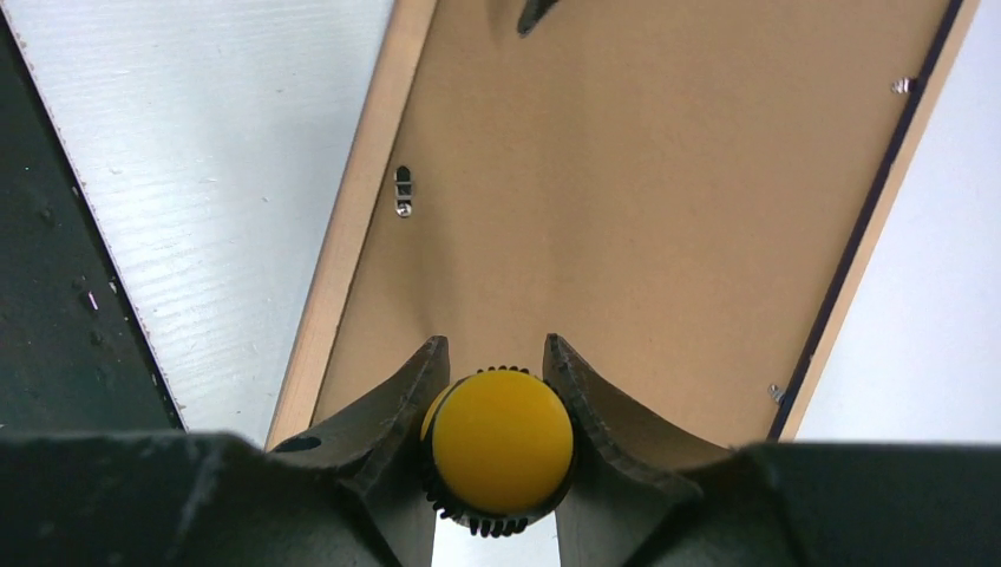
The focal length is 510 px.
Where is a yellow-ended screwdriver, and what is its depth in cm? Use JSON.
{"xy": [501, 441], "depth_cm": 9.0}
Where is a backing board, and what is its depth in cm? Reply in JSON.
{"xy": [639, 213], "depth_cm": 28.6}
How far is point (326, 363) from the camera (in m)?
0.249
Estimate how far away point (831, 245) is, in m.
0.345
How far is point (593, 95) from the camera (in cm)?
26.1
